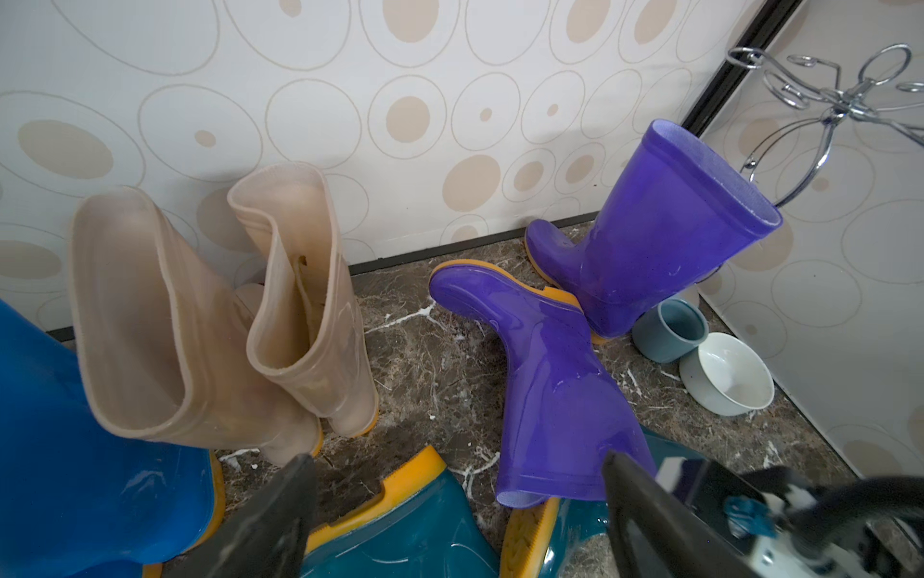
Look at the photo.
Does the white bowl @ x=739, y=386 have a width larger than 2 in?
Yes
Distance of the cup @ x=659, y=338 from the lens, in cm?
About 47.7 cm
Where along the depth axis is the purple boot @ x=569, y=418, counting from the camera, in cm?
About 33.4 cm
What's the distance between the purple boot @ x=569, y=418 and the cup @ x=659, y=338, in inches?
About 9.4 in
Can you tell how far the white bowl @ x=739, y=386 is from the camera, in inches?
About 19.4 in
